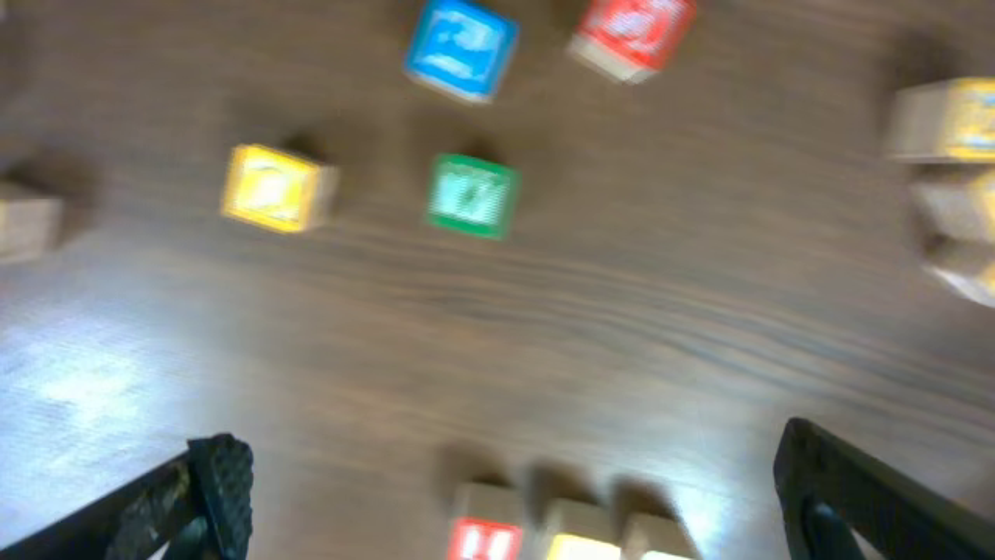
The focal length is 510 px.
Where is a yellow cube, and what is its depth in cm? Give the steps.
Pixel: (282, 185)
Edge pixels: (267, 228), (289, 153)
Apparent size = √((289 − 267)² + (228 − 153)²) = 78 px
Real size ≈ 3.4 cm
Depth = focal length × real size ÷ apparent size = 510 × 3.4 ÷ 78 = 22.2 cm
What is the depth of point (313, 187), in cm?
22.0
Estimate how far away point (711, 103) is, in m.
0.236
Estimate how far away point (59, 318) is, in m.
0.259
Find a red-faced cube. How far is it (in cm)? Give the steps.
Pixel: (488, 504)
Edge pixels: (454, 520), (521, 526)
Apparent size = √((521 − 454)² + (526 − 520)²) = 67 px
Real size ≈ 3.3 cm
Depth = focal length × real size ÷ apparent size = 510 × 3.3 ÷ 67 = 25.1 cm
